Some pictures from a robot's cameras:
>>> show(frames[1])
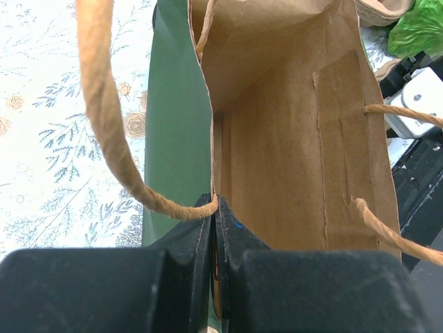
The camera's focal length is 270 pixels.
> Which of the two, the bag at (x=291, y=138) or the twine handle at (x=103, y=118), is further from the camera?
bag
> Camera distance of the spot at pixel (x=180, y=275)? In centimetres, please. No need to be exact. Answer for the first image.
4
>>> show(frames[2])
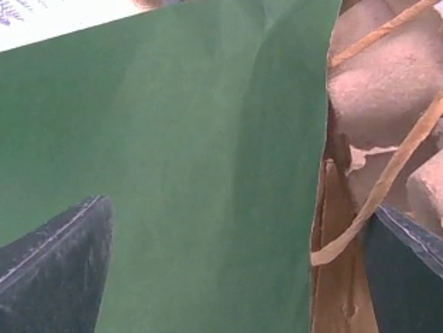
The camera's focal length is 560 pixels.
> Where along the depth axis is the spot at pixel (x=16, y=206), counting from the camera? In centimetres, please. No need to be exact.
28
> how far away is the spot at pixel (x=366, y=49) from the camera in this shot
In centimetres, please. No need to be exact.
19
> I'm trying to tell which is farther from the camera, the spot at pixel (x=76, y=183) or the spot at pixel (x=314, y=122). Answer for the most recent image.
spot at pixel (x=76, y=183)
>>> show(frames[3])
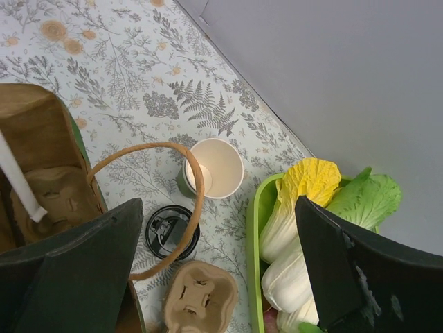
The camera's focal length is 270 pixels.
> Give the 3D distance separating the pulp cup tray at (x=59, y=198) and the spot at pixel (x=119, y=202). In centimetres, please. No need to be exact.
9
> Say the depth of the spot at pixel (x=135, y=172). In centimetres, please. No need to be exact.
47
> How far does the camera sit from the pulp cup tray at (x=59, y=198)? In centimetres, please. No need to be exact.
40
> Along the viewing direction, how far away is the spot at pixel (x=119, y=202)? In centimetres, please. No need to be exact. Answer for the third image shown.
45
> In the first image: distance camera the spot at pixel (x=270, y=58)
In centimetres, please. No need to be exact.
25
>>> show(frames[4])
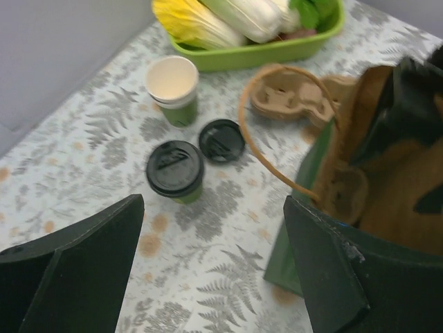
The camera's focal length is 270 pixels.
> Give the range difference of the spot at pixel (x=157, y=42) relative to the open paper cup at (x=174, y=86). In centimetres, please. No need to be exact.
20
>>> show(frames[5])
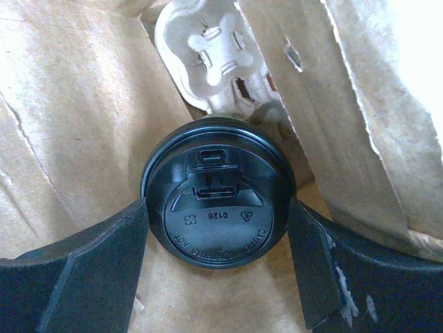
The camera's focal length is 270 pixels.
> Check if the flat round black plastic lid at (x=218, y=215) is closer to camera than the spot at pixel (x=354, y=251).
no
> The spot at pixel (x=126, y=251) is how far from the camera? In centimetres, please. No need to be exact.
11
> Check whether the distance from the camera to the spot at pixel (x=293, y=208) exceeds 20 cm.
no
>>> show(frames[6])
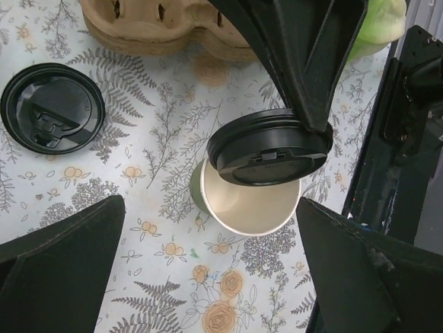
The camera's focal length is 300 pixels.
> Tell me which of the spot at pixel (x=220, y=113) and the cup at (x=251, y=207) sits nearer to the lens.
cup at (x=251, y=207)
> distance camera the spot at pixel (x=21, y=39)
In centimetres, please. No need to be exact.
30
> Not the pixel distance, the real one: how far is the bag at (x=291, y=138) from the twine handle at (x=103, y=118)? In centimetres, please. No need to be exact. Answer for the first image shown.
20
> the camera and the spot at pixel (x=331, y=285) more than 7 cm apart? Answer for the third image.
yes
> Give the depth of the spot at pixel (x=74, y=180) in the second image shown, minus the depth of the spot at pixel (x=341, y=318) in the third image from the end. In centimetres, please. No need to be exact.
18
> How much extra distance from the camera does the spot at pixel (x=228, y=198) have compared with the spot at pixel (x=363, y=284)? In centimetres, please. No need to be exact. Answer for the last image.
22
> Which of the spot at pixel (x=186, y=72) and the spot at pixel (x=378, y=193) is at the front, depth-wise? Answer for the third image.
spot at pixel (x=378, y=193)
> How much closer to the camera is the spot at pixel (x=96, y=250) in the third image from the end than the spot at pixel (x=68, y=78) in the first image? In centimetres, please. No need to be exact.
28
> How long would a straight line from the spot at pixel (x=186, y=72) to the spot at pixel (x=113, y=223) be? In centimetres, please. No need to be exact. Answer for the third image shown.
49
